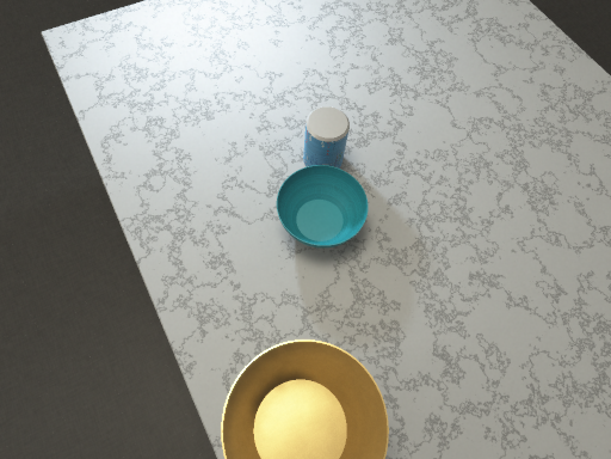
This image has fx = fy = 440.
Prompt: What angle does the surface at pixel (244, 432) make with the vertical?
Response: Around 15°.

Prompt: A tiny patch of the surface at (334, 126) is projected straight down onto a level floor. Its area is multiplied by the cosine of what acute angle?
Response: Around 0°.

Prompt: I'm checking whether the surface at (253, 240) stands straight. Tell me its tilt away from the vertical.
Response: Around 90°.

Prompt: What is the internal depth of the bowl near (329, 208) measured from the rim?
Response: Around 5.9 cm.

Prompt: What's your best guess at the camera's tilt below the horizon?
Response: Around 64°.

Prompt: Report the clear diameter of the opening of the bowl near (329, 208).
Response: Around 14.7 cm.

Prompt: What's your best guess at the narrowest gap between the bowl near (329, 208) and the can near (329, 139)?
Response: Around 1.8 cm.

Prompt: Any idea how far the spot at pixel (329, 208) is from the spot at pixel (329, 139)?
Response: Around 12.7 cm.

